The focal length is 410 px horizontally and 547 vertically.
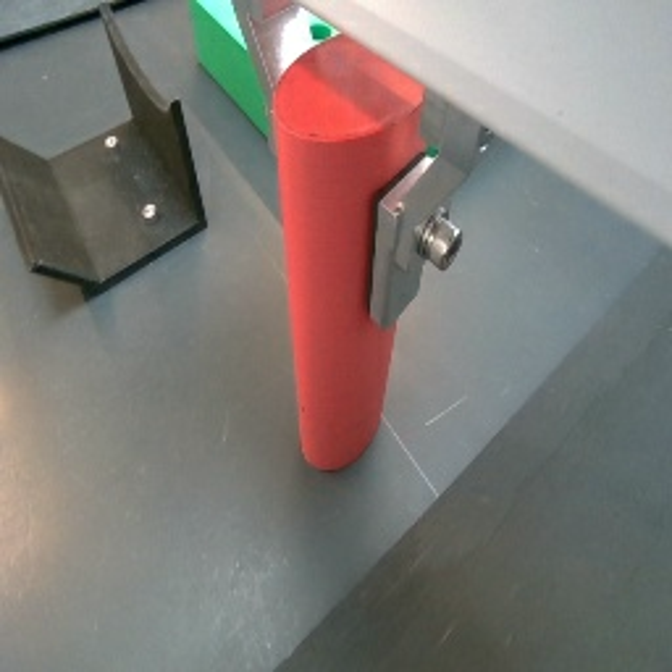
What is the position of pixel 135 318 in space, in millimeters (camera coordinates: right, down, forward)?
(-123, -8, 261)

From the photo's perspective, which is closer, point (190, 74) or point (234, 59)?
point (234, 59)

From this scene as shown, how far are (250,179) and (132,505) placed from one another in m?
0.197

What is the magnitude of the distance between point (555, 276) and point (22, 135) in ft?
1.414

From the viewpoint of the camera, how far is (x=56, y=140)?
34.1 centimetres

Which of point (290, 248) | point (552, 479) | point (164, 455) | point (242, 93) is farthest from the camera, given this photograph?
point (242, 93)

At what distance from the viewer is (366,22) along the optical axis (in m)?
0.087

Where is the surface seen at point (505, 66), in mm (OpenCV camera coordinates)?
(30, -34, 68)

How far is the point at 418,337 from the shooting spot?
25.7cm

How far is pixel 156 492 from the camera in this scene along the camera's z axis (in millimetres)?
212

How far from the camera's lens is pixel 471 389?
0.790 feet

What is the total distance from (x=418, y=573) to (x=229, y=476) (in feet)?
0.337

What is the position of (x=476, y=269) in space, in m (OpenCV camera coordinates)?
(0.102, -0.035, 0.282)

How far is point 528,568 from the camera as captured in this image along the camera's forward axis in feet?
0.484

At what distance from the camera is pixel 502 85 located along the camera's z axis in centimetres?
6.9

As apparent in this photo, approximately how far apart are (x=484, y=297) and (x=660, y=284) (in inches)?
4.07

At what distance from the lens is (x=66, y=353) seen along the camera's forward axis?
9.79 inches

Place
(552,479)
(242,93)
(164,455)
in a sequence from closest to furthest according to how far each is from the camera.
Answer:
(552,479) < (164,455) < (242,93)

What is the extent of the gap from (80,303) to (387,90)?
23.5 centimetres

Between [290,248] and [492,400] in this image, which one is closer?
[290,248]

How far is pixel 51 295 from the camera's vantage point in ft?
0.879

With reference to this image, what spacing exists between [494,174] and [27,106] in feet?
1.336

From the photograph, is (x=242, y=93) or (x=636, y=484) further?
(x=242, y=93)
